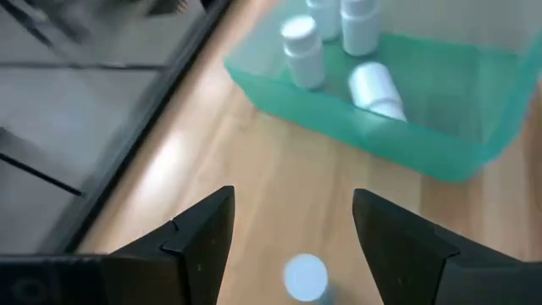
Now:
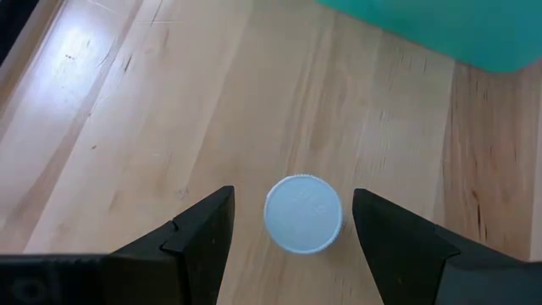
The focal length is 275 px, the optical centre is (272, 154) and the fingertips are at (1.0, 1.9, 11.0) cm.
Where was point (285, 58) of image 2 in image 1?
[306, 174]
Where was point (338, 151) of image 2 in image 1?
[341, 240]
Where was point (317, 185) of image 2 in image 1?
[315, 262]
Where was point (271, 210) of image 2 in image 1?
[289, 276]
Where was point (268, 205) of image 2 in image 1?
[287, 272]
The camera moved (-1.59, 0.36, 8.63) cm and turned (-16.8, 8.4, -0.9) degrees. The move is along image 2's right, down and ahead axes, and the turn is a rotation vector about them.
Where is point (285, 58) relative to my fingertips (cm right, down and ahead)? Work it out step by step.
Match in image 1: (306, 174)
Lens distortion: small
Corrected for the turn = (306, 174) rotated by (16.8, -8.4, 0.9) degrees = (266, 93)
Shift in y = 93 - 58 = 35 px
Pixels from centre = 93 - 154 = -61 px
Depth = (focal length × move down - pixels from centre × move ahead) / shift = (275 × 0.36 - (-61) × 8.63) / 35 = (99 - (-526.43)) / 35 = 625.43 / 35 = 17.9 cm
Right of the camera = (x - centre x) × depth / focal length = (285 - 272) × 17.9 / 275 = 0.8 cm
Down from the camera = (y - centre y) × depth / focal length = (58 - 154) × 17.9 / 275 = -6.2 cm
Offset = (right, down, depth) - fingertips = (0.8, -6.2, 17.9) - (1.0, 1.9, 11.0) = (-0.2, -8.1, 6.9) cm
Would the fingertips close on that exact spot? no
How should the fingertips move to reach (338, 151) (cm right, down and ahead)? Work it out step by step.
Match in image 1: (341, 240)
Lens distortion: small
Corrected for the turn = (341, 240) rotated by (16.8, -8.4, 0.9) degrees = (296, 156)
Shift in x = 296 - 338 = -42 px
Pixels from centre = 296 - 272 = 24 px
Depth = (focal length × move right - pixels from centre × move ahead) / shift = (275 × (-1.59) - 24 × 8.63) / (-42) = (-437.25 - 207.12) / (-42) = -644.37 / (-42) = 15.3 cm
Right of the camera = (x - centre x) × depth / focal length = (338 - 272) × 15.3 / 275 = 3.7 cm
Down from the camera = (y - centre y) × depth / focal length = (151 - 154) × 15.3 / 275 = -0.2 cm
Offset = (right, down, depth) - fingertips = (3.7, -0.2, 15.3) - (1.0, 1.9, 11.0) = (2.7, -2.1, 4.3) cm
Would the fingertips close on that exact spot? no
